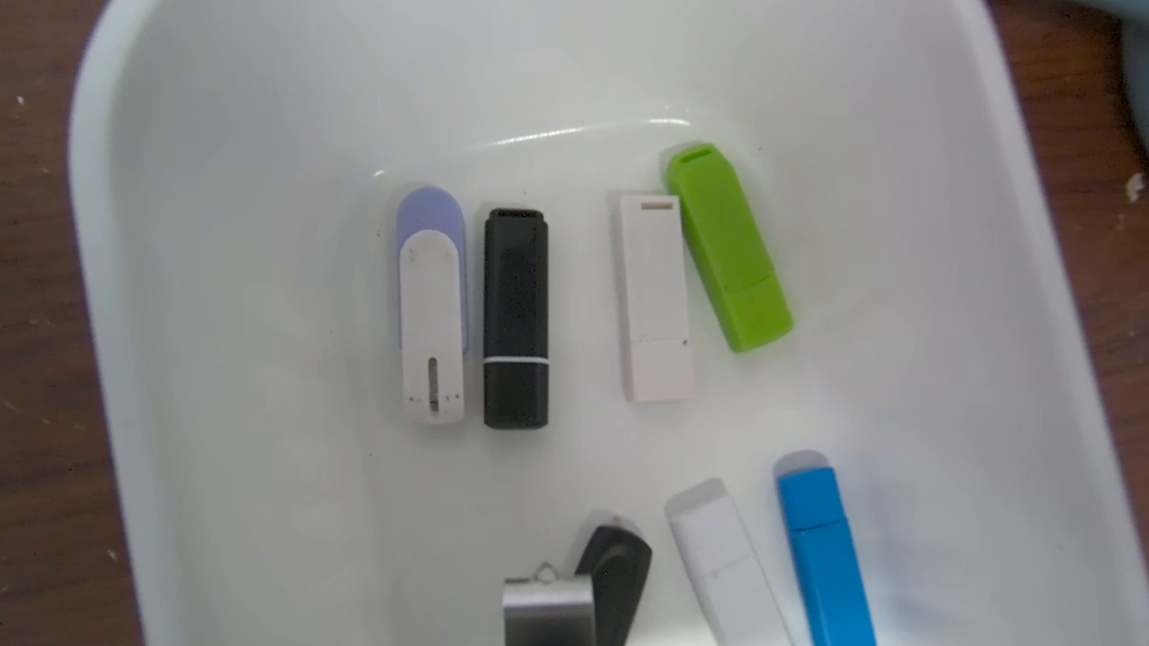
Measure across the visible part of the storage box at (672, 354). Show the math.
Real size: about 16.7 cm
Edges: (95, 354), (1090, 354)
Size in pixels = 1090 - 95 = 995 px
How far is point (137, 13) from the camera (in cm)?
7.1
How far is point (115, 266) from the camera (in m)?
0.067
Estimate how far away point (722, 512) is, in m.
0.142
